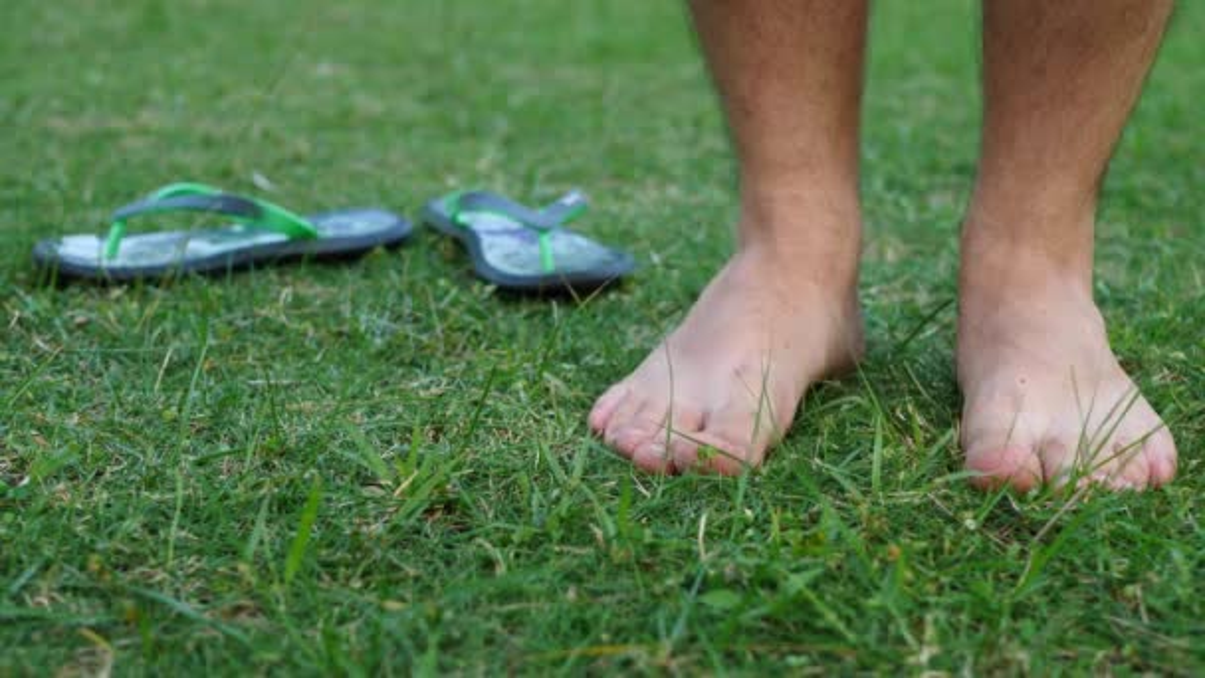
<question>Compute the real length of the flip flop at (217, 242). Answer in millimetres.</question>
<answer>260 mm</answer>
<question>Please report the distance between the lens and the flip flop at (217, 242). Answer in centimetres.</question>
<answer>131.9 cm</answer>
